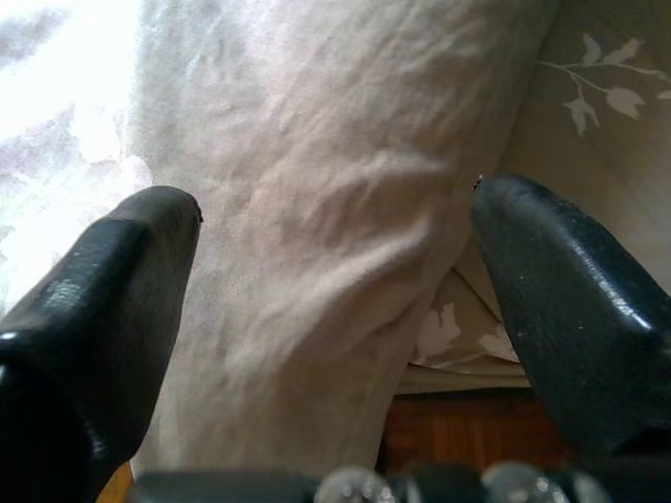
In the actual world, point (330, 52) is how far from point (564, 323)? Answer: The distance of point (330, 52) from point (564, 323) is about 13.1 cm.
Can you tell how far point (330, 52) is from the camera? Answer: In camera coordinates, point (330, 52) has a depth of 15.8 cm.
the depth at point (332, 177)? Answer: The distance between the lens and point (332, 177) is 15.9 cm.
